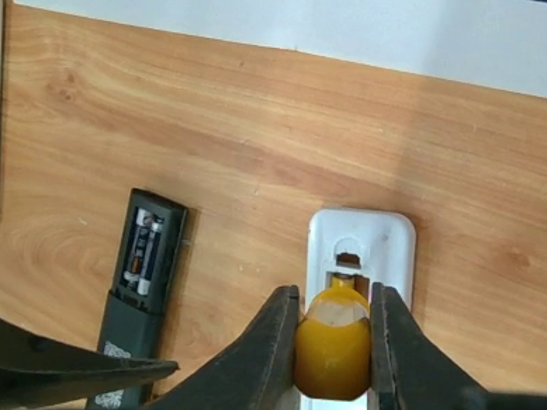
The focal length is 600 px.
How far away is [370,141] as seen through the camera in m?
0.275

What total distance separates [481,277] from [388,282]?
0.040 metres

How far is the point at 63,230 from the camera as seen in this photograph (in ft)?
1.265

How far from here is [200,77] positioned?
1.061 ft

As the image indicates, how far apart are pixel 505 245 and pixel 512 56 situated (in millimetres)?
77

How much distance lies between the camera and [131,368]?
0.261 metres

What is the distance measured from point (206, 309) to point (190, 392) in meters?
0.251

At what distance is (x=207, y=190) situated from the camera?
326mm

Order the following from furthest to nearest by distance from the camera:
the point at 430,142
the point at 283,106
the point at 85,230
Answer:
the point at 85,230
the point at 283,106
the point at 430,142

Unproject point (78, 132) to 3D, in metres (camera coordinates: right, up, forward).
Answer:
(-0.115, 0.043, 0.374)

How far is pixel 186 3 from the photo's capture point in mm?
322

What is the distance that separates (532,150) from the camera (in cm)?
23.8

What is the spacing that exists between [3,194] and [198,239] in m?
0.162

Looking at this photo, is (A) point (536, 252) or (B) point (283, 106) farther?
(B) point (283, 106)

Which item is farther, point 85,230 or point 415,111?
point 85,230

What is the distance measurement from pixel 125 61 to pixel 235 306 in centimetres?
15.1

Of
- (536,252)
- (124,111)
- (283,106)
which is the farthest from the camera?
(124,111)

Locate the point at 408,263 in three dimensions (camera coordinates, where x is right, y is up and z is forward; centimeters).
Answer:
(5.8, -2.5, 25.5)

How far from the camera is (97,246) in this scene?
14.64 inches

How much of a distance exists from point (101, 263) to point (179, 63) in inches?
5.06

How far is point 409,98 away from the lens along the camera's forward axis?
26.4cm

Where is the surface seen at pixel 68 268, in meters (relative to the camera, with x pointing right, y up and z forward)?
(-0.126, -0.040, 0.386)

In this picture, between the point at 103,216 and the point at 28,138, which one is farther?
the point at 28,138
